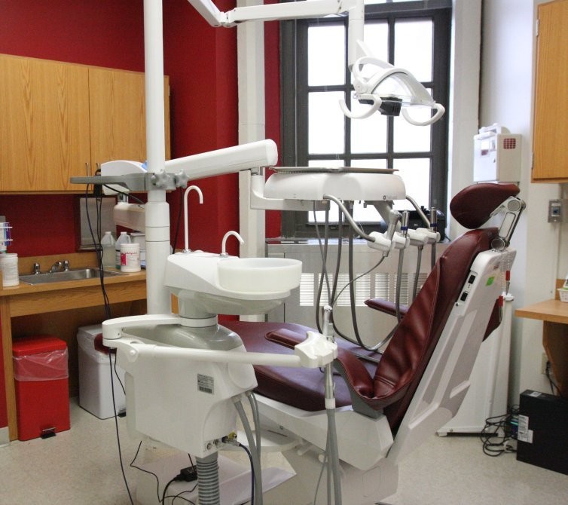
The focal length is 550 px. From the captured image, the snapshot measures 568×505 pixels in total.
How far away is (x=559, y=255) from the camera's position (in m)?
2.79

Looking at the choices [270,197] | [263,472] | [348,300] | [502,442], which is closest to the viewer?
[270,197]

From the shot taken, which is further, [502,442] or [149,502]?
[502,442]

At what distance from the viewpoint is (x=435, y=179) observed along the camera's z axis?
11.8 ft

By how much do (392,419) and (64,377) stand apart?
2021 mm

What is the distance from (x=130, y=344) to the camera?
146 centimetres

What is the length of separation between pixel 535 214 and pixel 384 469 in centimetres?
163

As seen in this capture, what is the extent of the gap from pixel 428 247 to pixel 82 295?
6.55 ft

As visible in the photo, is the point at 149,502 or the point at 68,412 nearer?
the point at 149,502

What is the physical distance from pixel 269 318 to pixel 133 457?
1.17 meters

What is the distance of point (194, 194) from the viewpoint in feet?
11.9

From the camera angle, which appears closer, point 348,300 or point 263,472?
point 263,472

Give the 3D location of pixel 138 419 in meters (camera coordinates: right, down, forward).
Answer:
(-0.44, 0.50, 1.67)

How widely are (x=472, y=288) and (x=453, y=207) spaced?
263 mm

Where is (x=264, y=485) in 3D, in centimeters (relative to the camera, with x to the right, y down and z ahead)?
(-8, 90, 213)

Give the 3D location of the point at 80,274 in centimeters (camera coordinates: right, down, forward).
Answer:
(-127, 14, 346)

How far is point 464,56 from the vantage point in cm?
326

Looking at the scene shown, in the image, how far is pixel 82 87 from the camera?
3158 mm

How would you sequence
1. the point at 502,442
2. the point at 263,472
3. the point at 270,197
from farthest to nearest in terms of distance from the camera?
the point at 502,442 > the point at 263,472 > the point at 270,197

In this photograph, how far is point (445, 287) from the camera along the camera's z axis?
1582 millimetres

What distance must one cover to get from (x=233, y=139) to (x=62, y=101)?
102 cm

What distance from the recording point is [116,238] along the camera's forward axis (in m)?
3.72

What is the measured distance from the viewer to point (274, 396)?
72.5 inches
